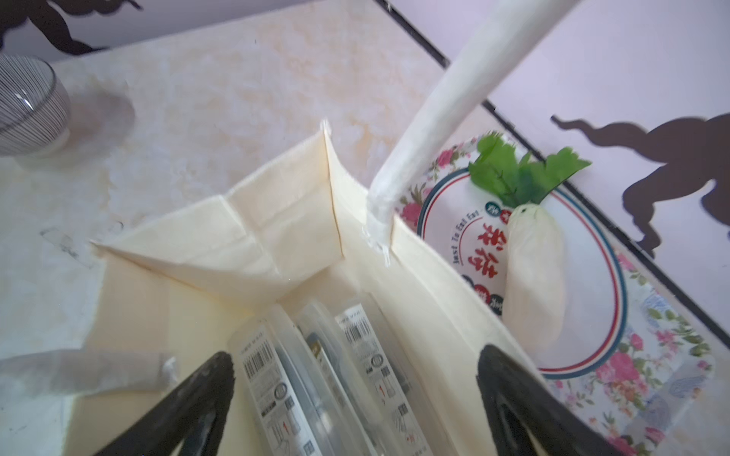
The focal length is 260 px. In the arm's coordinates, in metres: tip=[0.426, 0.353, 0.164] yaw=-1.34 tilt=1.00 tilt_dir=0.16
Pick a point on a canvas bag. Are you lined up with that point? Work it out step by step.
Canvas bag: at (297, 236)
Where the gripper would land if lowered straight down: (339, 375)
Gap right in the image: about -0.036 m
Gap up in the image: about 0.075 m
Image right, in the arm's axes = (cos(yaw), sin(yaw)) = (cos(-1.34), sin(-1.34)) = (0.229, -0.973)
Image up, in the arm's axes = (-sin(yaw), cos(yaw)) = (0.973, 0.229)
Move = gap right * image right + gap up * image up = -0.036 * (0.229, -0.973) + 0.075 * (0.973, 0.229) = (0.065, 0.052) m
Goal = tip + move = (0.426, 0.353) + (0.065, 0.052) = (0.491, 0.405) m
Length of the move = sqrt(0.065^2 + 0.052^2) = 0.083 m
Lined up (within 0.02 m)? 0.083 >= 0.02, so no
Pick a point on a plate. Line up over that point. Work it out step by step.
Plate: at (465, 216)
Where the gripper would land if lowered straight down: (339, 375)
Gap right in the image: about 0.133 m
Gap up in the image: about 0.143 m
Image right, in the arm's axes = (cos(yaw), sin(yaw)) = (cos(-1.34), sin(-1.34)) = (0.229, -0.973)
Image up, in the arm's axes = (-sin(yaw), cos(yaw)) = (0.973, 0.229)
Move = gap right * image right + gap up * image up = 0.133 * (0.229, -0.973) + 0.143 * (0.973, 0.229) = (0.170, -0.097) m
Goal = tip + move = (0.426, 0.353) + (0.170, -0.097) = (0.596, 0.256) m
Length of the move = sqrt(0.170^2 + (-0.097)^2) = 0.196 m
Lined up already (within 0.02 m)? 0.196 >= 0.02, so no
